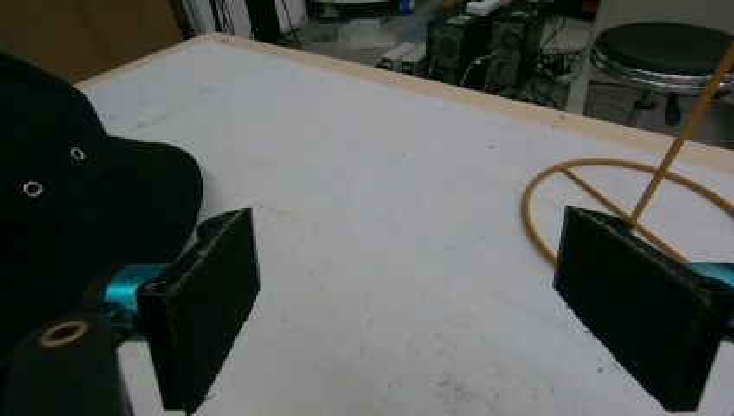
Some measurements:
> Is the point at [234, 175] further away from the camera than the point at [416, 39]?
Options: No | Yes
No
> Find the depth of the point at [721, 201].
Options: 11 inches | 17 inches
11 inches
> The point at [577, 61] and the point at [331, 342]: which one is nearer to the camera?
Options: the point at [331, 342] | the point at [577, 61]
the point at [331, 342]
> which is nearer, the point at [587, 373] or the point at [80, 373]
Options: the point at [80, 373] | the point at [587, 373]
the point at [80, 373]
